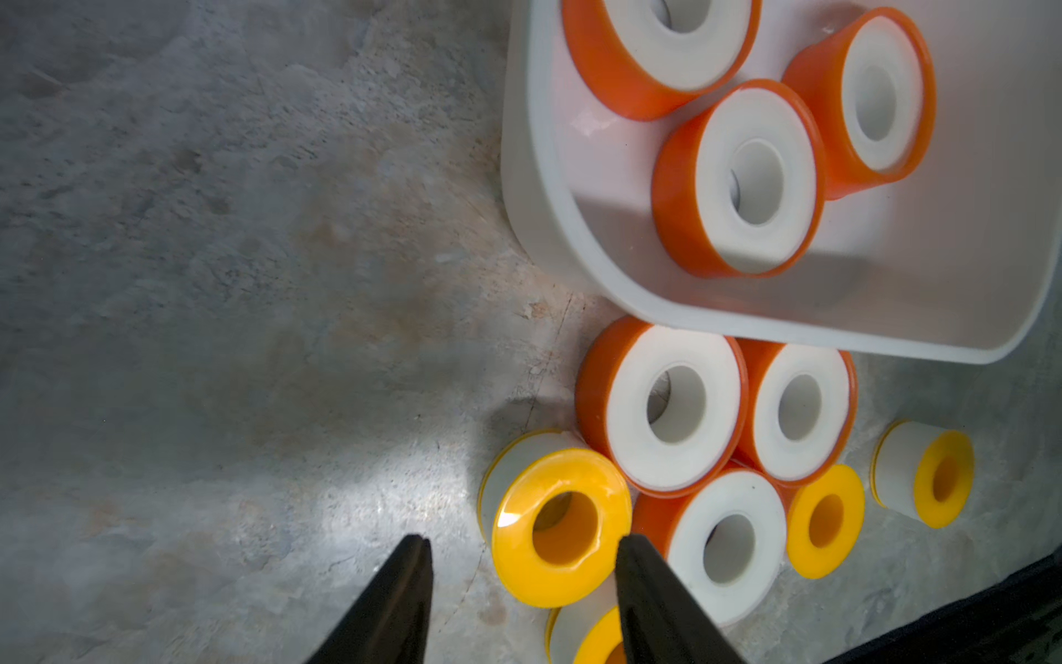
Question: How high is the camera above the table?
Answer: 146 mm

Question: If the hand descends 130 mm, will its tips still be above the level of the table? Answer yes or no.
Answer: No

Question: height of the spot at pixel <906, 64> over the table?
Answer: 33 mm

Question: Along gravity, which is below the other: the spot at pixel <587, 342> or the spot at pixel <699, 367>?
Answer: The spot at pixel <587, 342>

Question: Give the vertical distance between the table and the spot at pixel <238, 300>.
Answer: 0 mm

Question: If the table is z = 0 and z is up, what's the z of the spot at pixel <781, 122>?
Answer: 29 mm

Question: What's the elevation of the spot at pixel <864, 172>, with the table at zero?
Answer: 35 mm

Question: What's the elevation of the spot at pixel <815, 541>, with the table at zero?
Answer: 32 mm

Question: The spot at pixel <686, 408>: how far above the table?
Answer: 19 mm

